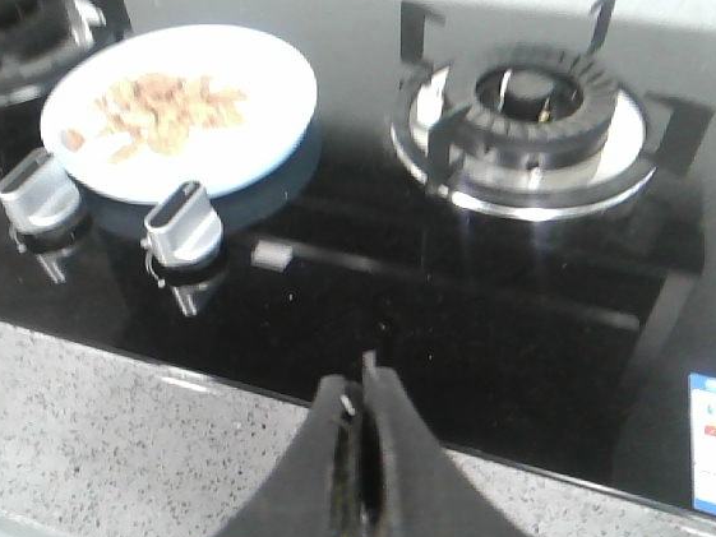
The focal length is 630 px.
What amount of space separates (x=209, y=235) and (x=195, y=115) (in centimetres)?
12.6

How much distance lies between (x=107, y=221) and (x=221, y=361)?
0.133 meters

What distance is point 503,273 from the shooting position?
350 millimetres

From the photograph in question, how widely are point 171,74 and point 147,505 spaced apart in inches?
12.42

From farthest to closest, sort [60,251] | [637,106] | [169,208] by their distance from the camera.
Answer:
[637,106] → [60,251] → [169,208]

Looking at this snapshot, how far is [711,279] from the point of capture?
1.123 ft

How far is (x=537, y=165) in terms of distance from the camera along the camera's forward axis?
1.265 feet

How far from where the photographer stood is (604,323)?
1.070 ft

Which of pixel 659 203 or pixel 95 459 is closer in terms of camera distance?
pixel 95 459

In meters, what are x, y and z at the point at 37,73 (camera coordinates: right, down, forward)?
(-0.248, -0.151, 0.483)

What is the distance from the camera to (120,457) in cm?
29.2

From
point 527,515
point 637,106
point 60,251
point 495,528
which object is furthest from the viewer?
point 637,106

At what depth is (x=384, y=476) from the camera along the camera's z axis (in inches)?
3.18

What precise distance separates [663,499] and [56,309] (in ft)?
1.015

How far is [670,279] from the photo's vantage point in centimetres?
34.3

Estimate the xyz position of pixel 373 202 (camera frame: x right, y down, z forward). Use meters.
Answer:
(0.010, -0.042, 0.392)

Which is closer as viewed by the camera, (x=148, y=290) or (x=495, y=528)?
(x=495, y=528)

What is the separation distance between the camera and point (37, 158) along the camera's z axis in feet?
1.207

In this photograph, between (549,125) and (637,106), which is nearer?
(549,125)

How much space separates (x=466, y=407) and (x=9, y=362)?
0.233 meters

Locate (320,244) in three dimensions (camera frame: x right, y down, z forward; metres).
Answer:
(-0.022, -0.014, 0.369)

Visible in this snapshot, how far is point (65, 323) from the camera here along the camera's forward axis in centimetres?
33.8

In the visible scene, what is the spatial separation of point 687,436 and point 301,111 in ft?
0.957
